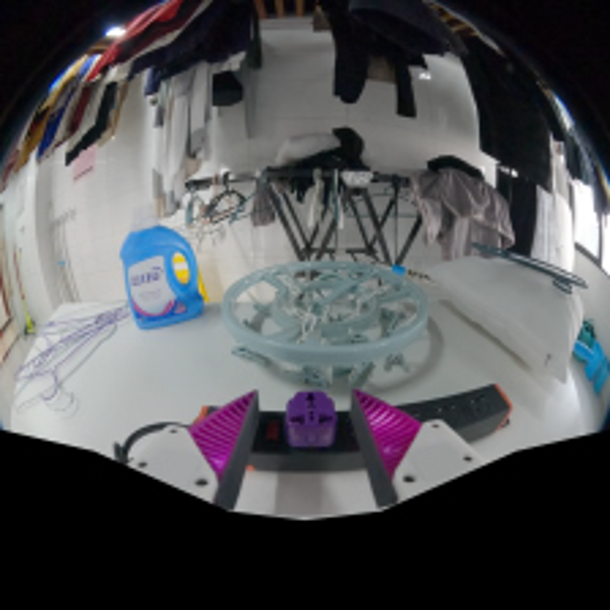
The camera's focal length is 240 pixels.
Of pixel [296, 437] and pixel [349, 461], pixel [349, 461] is lower.
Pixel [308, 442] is 2.1 in above the tabletop.
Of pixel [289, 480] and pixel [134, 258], pixel [134, 258] is higher.
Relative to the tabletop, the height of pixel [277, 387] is 0.0 in.
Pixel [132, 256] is 5.7 in above the tabletop.
